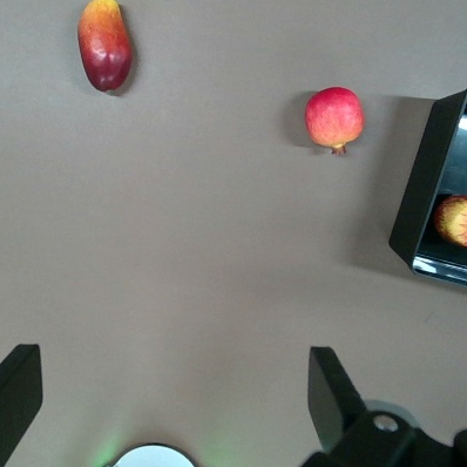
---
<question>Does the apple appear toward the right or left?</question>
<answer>Right</answer>
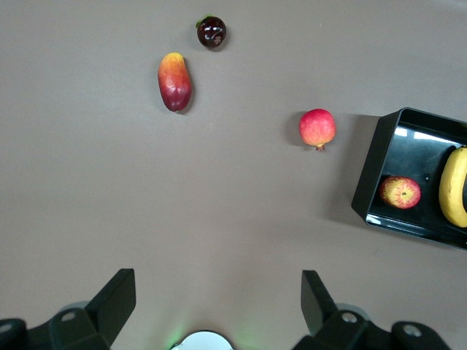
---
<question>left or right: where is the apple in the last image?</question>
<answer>Right</answer>
